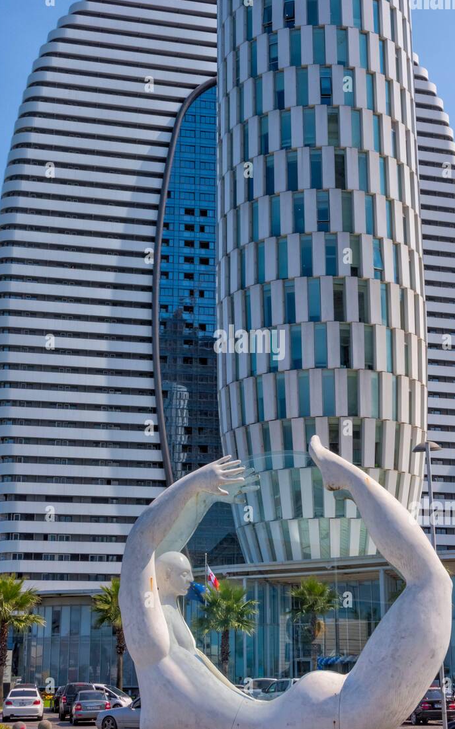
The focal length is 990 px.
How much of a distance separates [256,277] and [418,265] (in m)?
11.8

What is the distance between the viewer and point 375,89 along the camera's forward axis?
6884 centimetres

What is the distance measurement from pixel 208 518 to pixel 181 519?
5.56 feet

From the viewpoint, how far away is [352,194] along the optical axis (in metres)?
66.3

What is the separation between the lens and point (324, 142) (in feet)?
220

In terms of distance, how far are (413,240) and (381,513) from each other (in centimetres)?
5791

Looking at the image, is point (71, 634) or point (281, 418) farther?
point (71, 634)

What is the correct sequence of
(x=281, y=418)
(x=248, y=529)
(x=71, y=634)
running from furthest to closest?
1. (x=71, y=634)
2. (x=281, y=418)
3. (x=248, y=529)

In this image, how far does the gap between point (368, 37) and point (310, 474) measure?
194 feet

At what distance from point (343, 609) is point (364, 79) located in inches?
2335

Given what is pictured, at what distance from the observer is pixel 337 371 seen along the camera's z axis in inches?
2529

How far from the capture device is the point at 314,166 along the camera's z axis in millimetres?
66636

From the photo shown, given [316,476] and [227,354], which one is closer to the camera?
[316,476]

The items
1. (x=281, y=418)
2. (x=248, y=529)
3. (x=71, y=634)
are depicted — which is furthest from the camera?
(x=71, y=634)

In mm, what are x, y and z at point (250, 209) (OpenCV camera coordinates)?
(1630, -10766, 68768)

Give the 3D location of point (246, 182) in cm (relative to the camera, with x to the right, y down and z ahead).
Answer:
(132, -1270, 6935)

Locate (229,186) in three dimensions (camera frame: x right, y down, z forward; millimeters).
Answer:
(123, -12864, 71571)

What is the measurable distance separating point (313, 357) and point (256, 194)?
1238 centimetres

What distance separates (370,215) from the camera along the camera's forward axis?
6665 cm

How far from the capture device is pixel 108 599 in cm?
5764

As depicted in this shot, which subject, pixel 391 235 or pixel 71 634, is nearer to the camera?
pixel 391 235

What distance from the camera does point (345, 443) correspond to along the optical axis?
63588 millimetres

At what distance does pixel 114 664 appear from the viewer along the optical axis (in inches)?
3044
